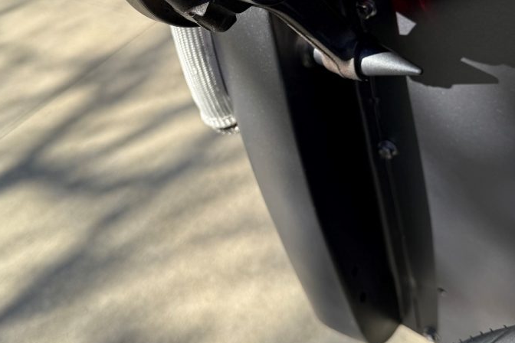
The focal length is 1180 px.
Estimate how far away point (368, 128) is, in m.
0.62
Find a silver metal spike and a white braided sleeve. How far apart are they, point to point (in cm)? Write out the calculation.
Silver metal spike: at (387, 65), depth ≈ 53.8 cm
White braided sleeve: at (205, 77), depth ≈ 62.2 cm
Gap across the image ≈ 8.8 cm
Depth gap = 62.2 - 53.8 = 8.4 cm
Straight-line distance = sqrt(gap across the image^2 + depth gap^2) = sqrt(8.8^2 + 8.4^2) = 12.2 cm
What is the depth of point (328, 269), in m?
0.65
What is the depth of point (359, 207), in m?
0.64
